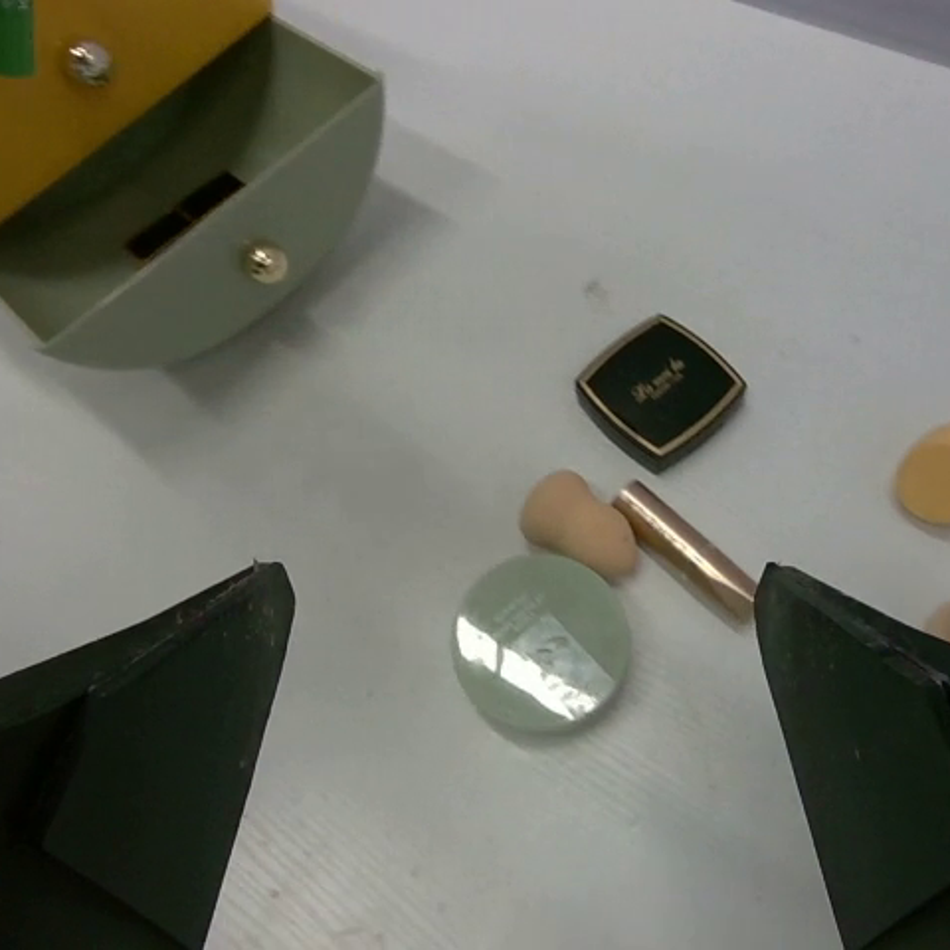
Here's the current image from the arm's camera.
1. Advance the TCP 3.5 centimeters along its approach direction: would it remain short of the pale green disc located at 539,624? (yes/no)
Yes
